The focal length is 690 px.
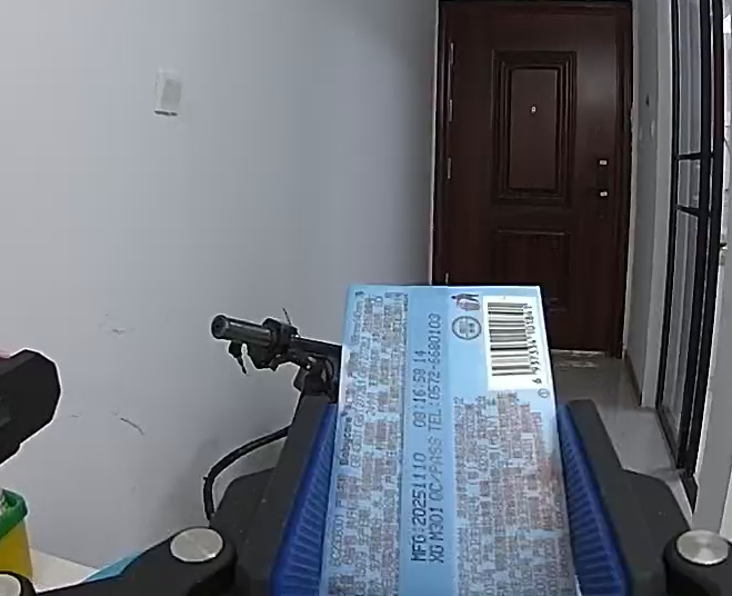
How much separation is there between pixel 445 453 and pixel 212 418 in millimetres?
1635

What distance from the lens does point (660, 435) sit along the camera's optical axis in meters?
2.765

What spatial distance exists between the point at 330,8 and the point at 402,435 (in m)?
2.335

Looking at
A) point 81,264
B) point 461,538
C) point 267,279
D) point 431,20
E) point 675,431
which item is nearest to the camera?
point 461,538

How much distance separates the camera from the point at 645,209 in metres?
3.381

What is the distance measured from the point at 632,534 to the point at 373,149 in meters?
2.879

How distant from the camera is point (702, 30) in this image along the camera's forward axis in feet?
7.215

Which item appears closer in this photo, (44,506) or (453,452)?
(453,452)

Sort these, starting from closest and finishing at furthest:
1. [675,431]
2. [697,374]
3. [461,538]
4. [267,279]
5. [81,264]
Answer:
[461,538] < [81,264] < [267,279] < [697,374] < [675,431]

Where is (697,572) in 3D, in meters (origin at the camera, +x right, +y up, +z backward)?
(0.039, -0.034, -0.071)

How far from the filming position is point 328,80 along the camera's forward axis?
2.267 meters

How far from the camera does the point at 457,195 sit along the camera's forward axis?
13.497 ft

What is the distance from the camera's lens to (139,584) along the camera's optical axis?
0.076 meters

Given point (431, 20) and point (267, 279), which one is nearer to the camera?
point (267, 279)

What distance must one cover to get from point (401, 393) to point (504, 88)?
4096 millimetres

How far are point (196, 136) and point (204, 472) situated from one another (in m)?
0.807

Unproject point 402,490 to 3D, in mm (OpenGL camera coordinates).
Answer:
(6, -32, -109)

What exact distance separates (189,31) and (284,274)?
85.6 cm

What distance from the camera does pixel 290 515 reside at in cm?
9.1

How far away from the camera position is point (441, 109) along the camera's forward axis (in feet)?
13.306

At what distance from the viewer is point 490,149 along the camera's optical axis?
4011 millimetres

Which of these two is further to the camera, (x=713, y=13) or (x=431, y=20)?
(x=431, y=20)

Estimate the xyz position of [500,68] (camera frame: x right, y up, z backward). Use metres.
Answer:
(0.799, 1.383, -3.911)
